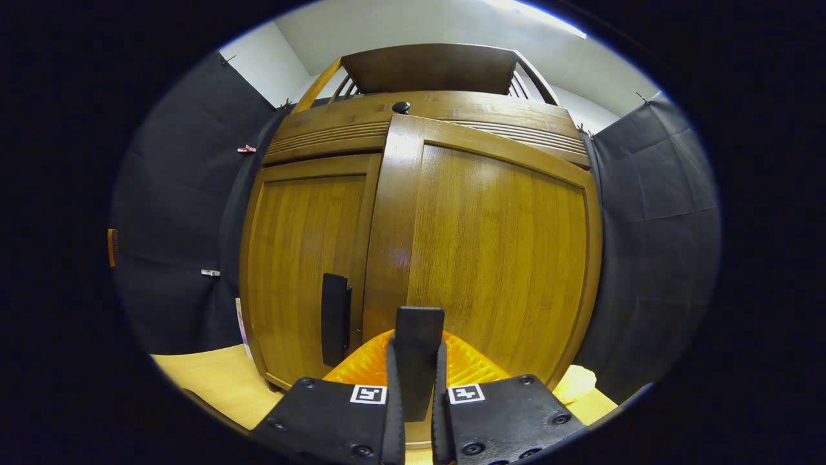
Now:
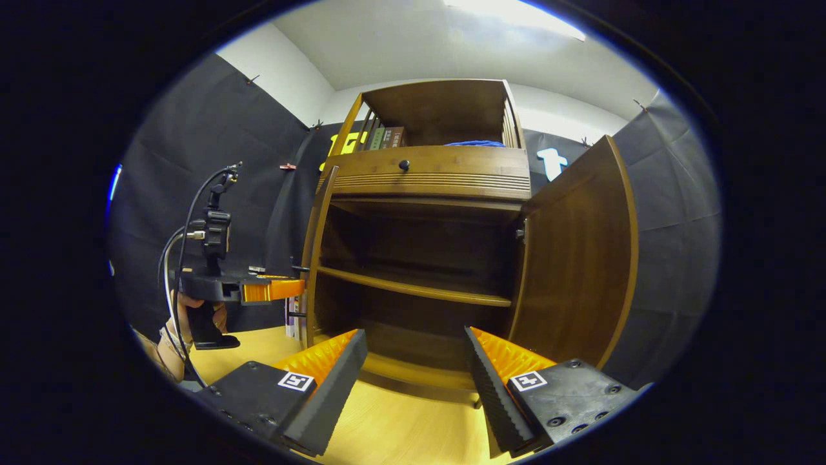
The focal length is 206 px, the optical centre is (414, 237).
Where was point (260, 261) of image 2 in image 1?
[214, 263]
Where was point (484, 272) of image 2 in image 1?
hidden
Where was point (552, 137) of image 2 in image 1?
hidden
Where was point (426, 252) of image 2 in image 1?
hidden
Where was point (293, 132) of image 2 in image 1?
[257, 112]
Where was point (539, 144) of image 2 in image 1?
hidden
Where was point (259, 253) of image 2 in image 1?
[213, 253]
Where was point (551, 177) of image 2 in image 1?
hidden
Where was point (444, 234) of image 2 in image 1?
hidden
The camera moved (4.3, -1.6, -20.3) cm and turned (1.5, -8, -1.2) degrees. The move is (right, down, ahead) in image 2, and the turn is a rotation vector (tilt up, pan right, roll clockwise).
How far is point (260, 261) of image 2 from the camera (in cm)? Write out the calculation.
Same point in image 1: (214, 263)
Lens distortion: too large to triangulate
Depth ≈ 87.5 cm
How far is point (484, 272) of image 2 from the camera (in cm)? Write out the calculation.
Same point in image 1: hidden, so can't triangulate
Depth ≈ 71.2 cm
